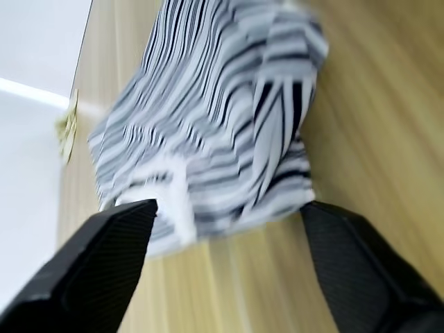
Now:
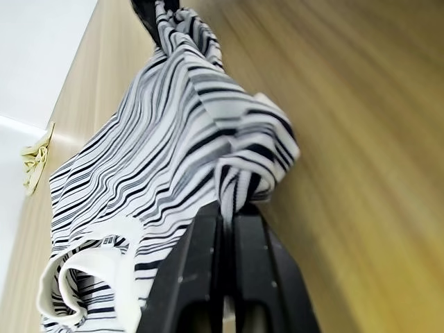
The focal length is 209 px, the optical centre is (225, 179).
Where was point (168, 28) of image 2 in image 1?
out of view
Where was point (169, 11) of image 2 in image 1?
out of view
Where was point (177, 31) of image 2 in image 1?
out of view
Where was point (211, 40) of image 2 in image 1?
out of view
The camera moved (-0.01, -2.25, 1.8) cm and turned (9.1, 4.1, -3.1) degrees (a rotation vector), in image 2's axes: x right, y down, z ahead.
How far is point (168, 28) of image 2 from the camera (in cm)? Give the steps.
Match in image 1: out of view, so can't triangulate
Estimated depth ≈ 16.4 cm
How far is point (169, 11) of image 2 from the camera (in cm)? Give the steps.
Match in image 1: out of view, so can't triangulate
Estimated depth ≈ 16.6 cm
